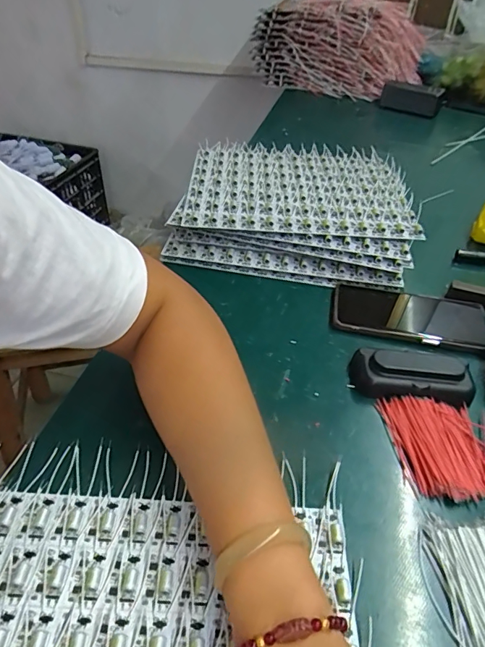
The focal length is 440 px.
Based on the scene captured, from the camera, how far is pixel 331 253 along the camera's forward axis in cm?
52.7

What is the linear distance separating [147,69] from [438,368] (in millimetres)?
1387

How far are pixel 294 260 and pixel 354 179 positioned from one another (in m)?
0.20

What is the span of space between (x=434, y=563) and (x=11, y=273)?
1.064 feet

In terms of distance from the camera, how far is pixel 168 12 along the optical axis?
1.24 m

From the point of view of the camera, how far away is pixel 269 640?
0.22m

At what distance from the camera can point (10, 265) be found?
240 mm

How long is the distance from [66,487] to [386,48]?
43.28 inches

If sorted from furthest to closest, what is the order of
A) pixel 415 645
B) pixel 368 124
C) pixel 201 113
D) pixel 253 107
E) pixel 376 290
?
pixel 201 113 → pixel 253 107 → pixel 368 124 → pixel 376 290 → pixel 415 645

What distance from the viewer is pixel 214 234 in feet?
1.78

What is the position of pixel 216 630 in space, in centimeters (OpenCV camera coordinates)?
(-1.5, 18.5, 26.6)

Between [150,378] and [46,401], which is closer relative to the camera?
[150,378]

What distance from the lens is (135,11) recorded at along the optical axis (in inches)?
50.95

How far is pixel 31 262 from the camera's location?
24.7 centimetres

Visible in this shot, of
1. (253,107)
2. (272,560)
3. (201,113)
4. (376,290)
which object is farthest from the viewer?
(201,113)

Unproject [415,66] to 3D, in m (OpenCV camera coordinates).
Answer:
(0.417, -0.619, 1.065)

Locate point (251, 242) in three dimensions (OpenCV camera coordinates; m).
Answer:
(0.011, -0.099, 0.539)

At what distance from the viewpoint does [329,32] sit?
1.01 meters

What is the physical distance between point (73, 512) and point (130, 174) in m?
1.51

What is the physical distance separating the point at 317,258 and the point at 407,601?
35.7cm

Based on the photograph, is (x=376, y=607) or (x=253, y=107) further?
(x=253, y=107)

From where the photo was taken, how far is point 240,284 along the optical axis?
1.717 ft

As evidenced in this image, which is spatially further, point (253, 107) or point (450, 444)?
point (253, 107)
